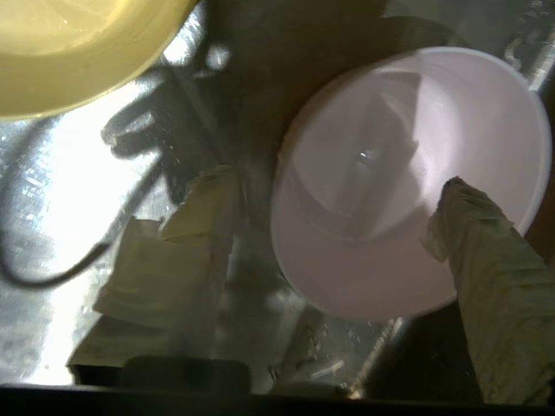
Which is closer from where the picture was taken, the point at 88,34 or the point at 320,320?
the point at 88,34

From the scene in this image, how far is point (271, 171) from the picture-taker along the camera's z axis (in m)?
0.173

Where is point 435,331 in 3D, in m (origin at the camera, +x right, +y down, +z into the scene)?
(0.100, 0.078, 0.228)

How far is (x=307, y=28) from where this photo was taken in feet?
0.494

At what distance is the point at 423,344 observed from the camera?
0.758 feet

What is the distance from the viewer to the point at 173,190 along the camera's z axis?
6.65 inches

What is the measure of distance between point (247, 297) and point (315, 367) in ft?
0.253

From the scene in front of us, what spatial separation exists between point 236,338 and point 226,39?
0.158m

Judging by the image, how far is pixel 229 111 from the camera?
159 mm

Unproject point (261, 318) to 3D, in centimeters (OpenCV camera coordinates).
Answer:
(-0.9, 6.2, 20.9)

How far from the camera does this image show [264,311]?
0.208m

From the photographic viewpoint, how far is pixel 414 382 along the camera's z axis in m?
0.231

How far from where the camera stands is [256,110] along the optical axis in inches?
6.32

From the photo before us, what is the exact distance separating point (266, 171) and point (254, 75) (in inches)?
1.67

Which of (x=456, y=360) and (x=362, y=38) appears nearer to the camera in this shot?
(x=362, y=38)

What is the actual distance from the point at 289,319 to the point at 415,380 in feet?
0.313

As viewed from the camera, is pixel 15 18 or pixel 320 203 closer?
pixel 15 18

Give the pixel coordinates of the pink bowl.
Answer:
(413, 185)
